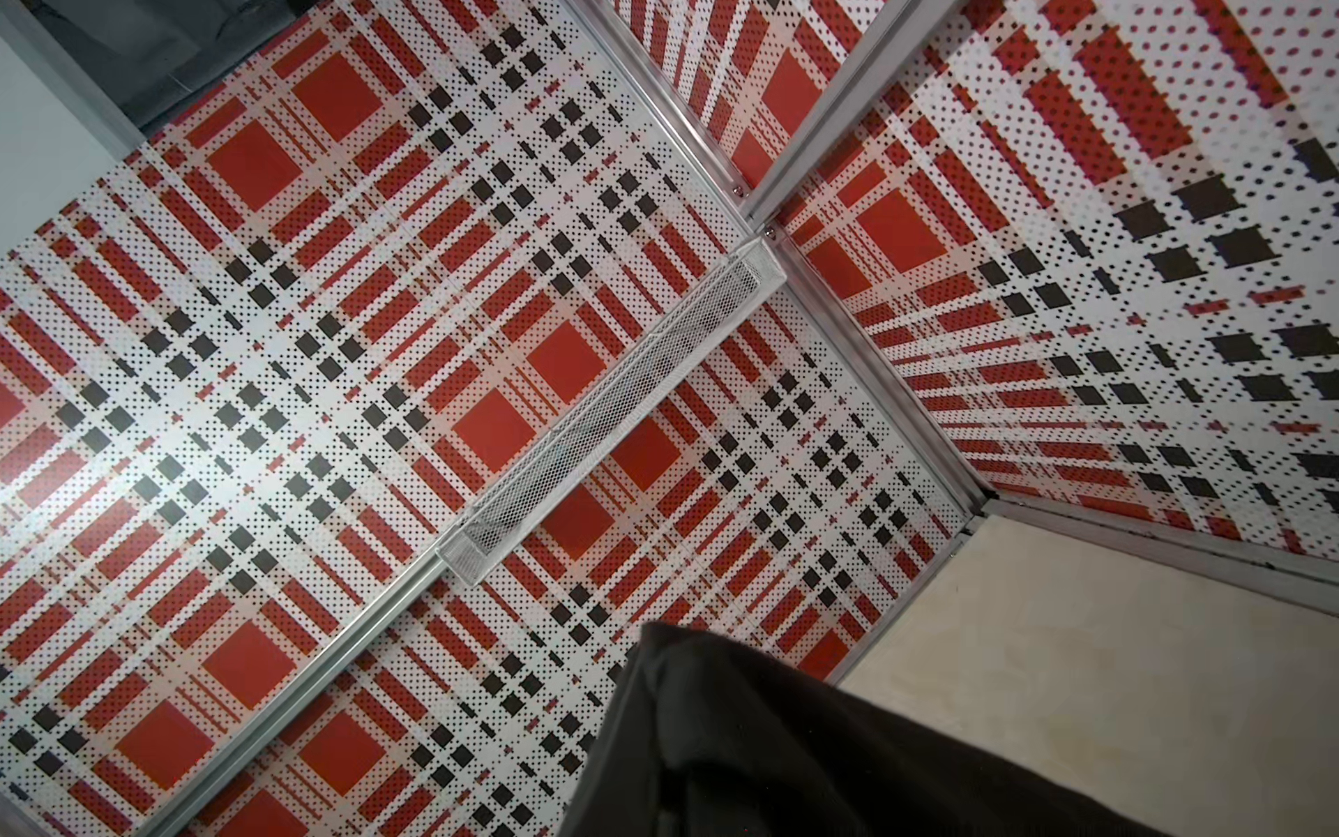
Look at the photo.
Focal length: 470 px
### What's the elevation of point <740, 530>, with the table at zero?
Around 0.177 metres

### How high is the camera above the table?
Around 0.412 metres

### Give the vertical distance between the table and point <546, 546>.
Around 0.339 metres

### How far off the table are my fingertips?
Around 0.365 metres

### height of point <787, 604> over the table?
Around 0.063 metres

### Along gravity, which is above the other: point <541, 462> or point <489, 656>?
Point <541, 462>

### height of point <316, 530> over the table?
Around 0.533 metres

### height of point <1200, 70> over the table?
Around 0.331 metres

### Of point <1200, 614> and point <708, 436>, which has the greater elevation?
Point <708, 436>

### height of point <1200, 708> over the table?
Around 0.000 metres

